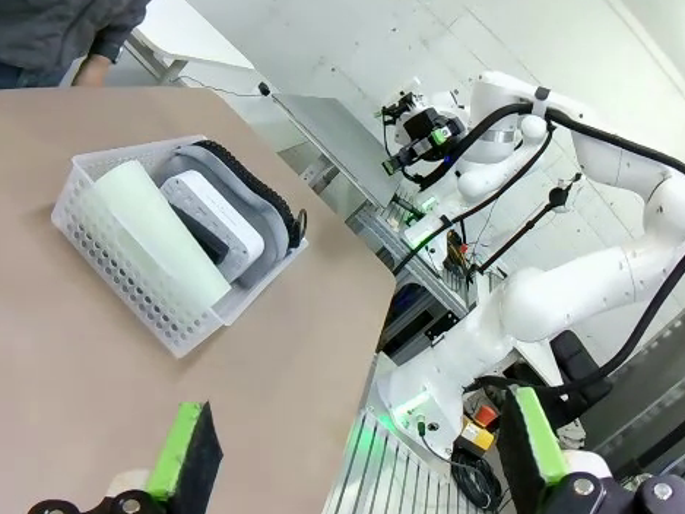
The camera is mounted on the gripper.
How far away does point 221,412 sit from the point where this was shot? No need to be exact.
19 inches

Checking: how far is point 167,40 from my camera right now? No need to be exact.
52 inches

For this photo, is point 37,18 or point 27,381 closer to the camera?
point 27,381

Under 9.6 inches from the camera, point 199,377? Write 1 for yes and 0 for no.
0

